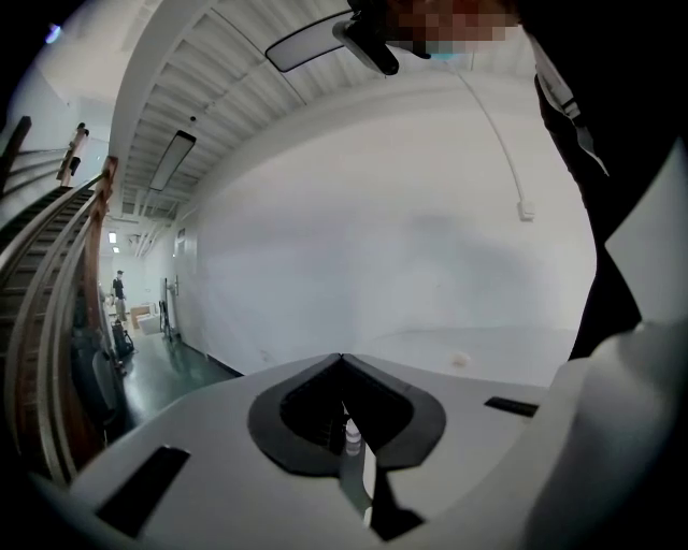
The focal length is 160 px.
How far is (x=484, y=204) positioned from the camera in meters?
0.621

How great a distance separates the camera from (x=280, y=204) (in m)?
1.084

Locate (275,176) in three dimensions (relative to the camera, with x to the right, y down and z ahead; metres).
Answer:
(-0.519, -0.776, 1.102)

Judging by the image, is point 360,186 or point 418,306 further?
point 360,186

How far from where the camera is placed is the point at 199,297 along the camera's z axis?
1625mm

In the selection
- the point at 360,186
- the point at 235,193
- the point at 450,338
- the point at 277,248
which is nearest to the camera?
the point at 450,338

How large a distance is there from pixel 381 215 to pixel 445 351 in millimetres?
795

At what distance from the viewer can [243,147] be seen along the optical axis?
1295 millimetres

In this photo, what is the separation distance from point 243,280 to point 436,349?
4.812 feet

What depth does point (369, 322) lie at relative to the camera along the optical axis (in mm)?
864

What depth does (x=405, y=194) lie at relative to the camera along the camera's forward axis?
30.33 inches

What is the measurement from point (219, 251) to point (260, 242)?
649 millimetres

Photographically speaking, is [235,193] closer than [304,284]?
No

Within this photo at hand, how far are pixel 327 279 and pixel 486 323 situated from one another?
35.15 inches

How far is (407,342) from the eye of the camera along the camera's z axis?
0.781 meters

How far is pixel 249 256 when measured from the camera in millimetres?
1214

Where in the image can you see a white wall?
[376, 236]

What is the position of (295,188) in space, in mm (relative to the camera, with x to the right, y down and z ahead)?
(-329, -610, 1030)
